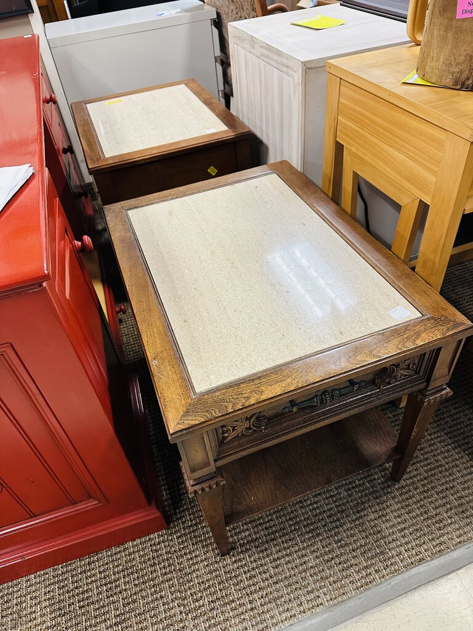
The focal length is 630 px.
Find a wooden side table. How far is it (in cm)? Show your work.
Pixel: (158, 139)
Edges: (82, 143), (250, 134)
Size in the image = sqrt((250 - 82)^2 + (143 - 134)^2) = 168 px
Real size ≈ 46.8 cm
Distance = focal length * real size / size in the image = 630 * 46.8 / 168 = 175.5 cm
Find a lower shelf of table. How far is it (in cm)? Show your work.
Pixel: (307, 464)
Edges: (223, 498), (393, 428)
Size in the image = sqrt((393 - 223)^2 + (498 - 428)^2) = 184 px
Real size ≈ 41.4 cm
Distance = focal length * real size / size in the image = 630 * 41.4 / 184 = 141.8 cm
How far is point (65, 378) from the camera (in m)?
1.15
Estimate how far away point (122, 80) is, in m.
2.41
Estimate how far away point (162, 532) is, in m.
1.48
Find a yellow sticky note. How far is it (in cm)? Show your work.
Pixel: (319, 22)
Edges: (291, 23), (344, 21)
Size in the image = sqrt((344 - 291)^2 + (23 - 21)^2) = 53 px
Real size ≈ 14.3 cm
Distance = focal length * real size / size in the image = 630 * 14.3 / 53 = 170.0 cm
